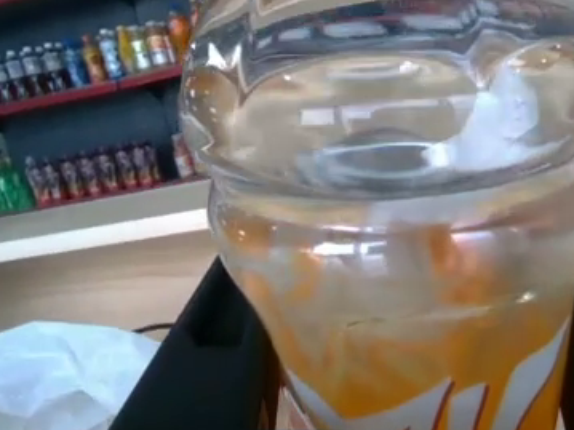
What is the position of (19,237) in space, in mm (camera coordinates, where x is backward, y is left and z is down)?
(-529, 242, 20)

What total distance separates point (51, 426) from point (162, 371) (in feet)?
1.298

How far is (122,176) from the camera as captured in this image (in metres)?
1.849

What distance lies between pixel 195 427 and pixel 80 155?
6.152ft

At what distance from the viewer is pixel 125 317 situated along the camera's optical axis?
63.6 centimetres

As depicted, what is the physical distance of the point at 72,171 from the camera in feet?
5.922

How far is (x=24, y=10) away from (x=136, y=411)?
2.130m

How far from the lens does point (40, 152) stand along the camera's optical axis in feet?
6.629

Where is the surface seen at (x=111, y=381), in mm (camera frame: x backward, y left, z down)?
(-378, 116, 112)

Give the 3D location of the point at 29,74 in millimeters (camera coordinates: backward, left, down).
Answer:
(-1784, 793, -443)

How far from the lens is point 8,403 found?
1.322 feet

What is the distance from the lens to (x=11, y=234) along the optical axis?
554 mm

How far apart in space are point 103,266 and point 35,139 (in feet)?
5.178

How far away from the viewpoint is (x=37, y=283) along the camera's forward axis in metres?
0.642

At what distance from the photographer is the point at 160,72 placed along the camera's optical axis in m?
1.728

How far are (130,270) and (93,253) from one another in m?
0.043

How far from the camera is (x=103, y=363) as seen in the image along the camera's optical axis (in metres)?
0.375

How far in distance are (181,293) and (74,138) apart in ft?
5.113
